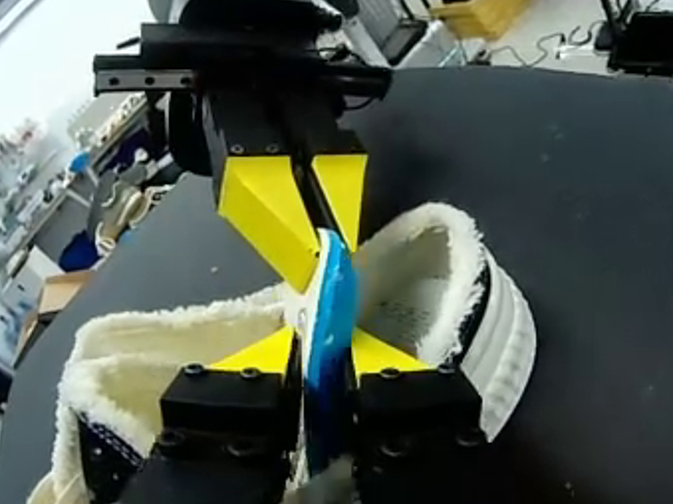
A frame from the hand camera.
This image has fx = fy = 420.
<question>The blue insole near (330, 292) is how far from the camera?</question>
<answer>around 101 millimeters</answer>
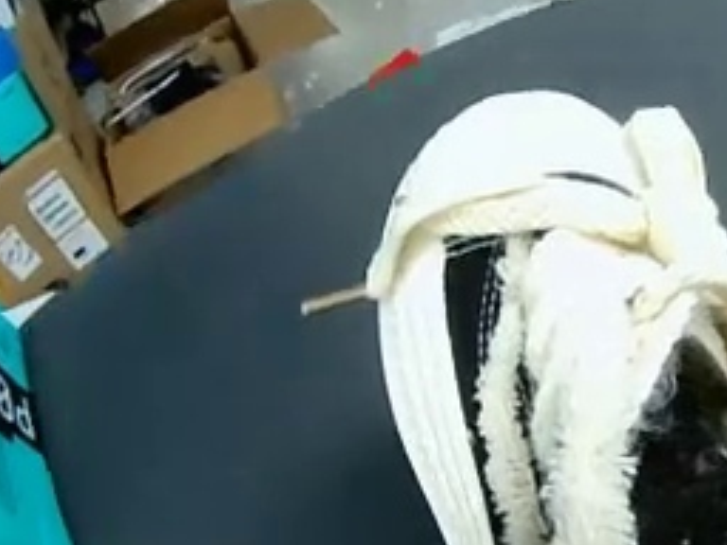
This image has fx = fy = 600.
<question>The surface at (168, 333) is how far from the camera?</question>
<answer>around 382 millimeters</answer>
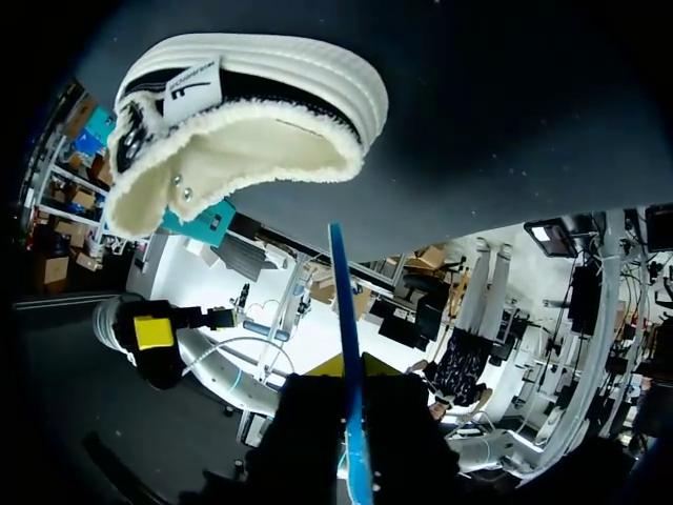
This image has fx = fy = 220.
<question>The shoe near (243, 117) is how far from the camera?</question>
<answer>around 72 millimeters</answer>
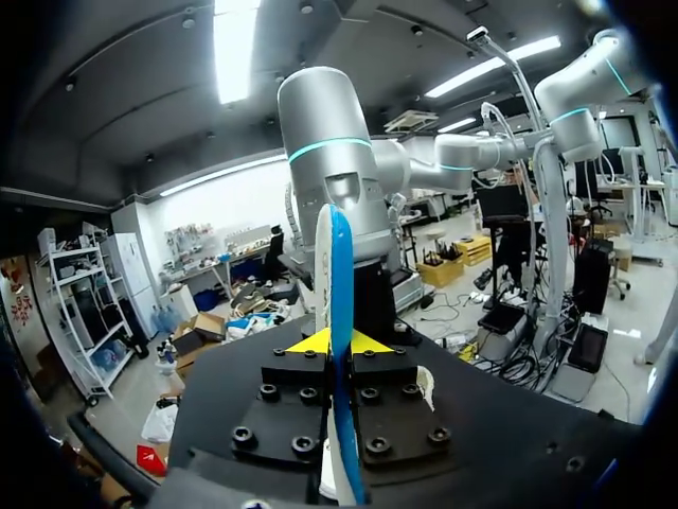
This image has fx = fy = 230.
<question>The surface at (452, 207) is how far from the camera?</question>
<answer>around 5979 millimeters</answer>
